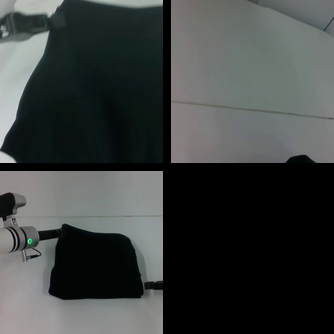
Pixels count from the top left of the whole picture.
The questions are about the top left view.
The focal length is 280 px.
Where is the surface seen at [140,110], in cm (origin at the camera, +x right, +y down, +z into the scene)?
(6.1, 3.0, 29.4)

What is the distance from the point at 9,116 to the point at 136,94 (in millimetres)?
255

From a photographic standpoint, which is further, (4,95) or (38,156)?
(4,95)

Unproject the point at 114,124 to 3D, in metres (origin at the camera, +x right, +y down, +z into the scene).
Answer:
(0.036, 0.047, 0.308)

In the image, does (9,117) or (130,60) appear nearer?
(130,60)

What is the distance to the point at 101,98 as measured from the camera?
0.345 metres

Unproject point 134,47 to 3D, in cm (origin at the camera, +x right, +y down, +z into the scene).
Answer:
(6.6, -4.3, 35.7)

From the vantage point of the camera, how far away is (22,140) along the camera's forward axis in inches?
15.65

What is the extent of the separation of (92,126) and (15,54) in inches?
13.80

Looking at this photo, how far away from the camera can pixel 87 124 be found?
0.333 m

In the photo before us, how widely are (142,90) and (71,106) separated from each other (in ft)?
0.343

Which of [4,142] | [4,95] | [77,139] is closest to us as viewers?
[77,139]

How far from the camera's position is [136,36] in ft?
1.193

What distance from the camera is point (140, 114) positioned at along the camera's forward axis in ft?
0.954

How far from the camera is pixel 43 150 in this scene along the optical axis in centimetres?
35.9

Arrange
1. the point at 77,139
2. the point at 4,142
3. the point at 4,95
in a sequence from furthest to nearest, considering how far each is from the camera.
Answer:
the point at 4,95 > the point at 4,142 > the point at 77,139

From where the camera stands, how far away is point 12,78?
0.559m

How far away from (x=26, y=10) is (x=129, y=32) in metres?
0.426

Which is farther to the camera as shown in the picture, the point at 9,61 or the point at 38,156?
the point at 9,61

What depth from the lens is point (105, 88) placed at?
1.144 ft

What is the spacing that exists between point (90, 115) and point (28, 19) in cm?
13.1

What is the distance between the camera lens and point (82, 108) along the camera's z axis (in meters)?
0.355

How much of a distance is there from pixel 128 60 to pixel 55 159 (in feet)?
0.490
